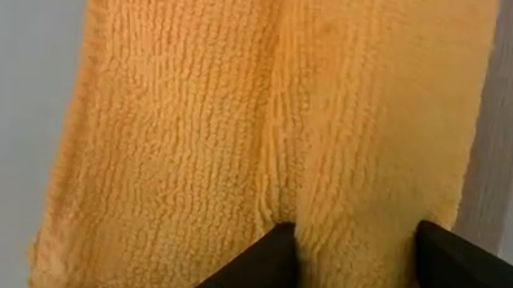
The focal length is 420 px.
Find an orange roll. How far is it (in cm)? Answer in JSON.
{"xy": [352, 212], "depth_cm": 9.2}
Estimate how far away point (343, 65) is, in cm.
9.1
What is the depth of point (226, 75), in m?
0.10
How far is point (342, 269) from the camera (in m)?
0.09
